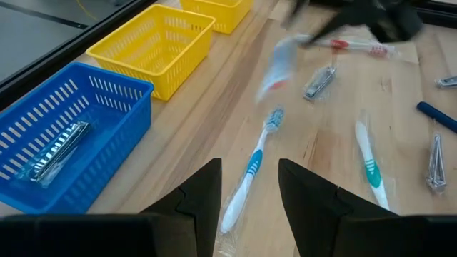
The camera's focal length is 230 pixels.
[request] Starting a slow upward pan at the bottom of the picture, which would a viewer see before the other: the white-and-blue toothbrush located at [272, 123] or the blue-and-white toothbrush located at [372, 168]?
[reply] The blue-and-white toothbrush.
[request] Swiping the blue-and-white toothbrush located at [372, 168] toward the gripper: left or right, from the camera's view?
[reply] Left.
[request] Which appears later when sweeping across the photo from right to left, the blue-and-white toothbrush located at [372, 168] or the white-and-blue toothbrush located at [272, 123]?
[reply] The white-and-blue toothbrush.
